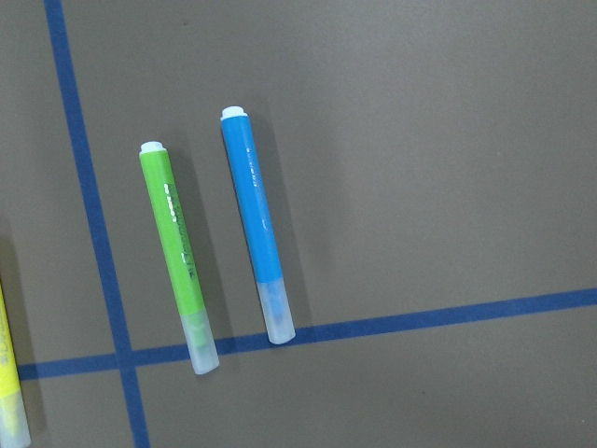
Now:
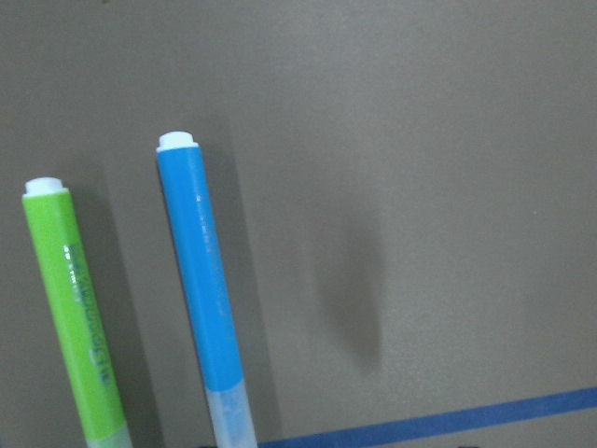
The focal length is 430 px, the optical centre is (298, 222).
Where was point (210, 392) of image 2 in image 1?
[259, 283]
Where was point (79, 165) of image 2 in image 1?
[172, 133]
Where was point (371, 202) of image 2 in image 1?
[372, 150]
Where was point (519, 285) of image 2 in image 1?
[492, 210]
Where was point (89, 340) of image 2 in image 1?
[181, 247]
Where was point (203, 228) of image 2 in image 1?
[252, 170]
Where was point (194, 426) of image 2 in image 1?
[251, 313]
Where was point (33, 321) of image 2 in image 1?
[145, 239]
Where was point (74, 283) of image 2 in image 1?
[171, 209]
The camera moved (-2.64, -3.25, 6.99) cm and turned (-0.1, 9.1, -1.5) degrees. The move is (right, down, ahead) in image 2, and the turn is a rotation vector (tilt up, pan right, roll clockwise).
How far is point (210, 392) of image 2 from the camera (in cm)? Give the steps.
In image 1: (259, 283)
Lens distortion: small
Corrected for the turn = (259, 283) rotated by (0.1, -9.1, 1.5) degrees = (187, 282)
Shift in y = 282 - 392 = -110 px
Pixels from centre = 282 - 222 = 60 px
Depth = (focal length · move down - pixels from centre · move ahead) / shift = (430 · (-3.25) - 60 · 6.99) / (-110) = (-1397.5 - 419.4) / (-110) = -1816.9 / (-110) = 16.5 cm
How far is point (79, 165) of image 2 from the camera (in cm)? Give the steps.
In image 1: (172, 133)
Lens distortion: small
Corrected for the turn = (172, 133) rotated by (0.1, -9.1, 1.5) degrees = (96, 122)
Shift in y = 122 - 165 = -43 px
Pixels from centre = 122 - 222 = -100 px
Depth = (focal length · move down - pixels from centre · move ahead) / shift = (430 · (-3.25) - (-100) · 6.99) / (-43) = (-1397.5 - (-699)) / (-43) = -698.5 / (-43) = 16.2 cm
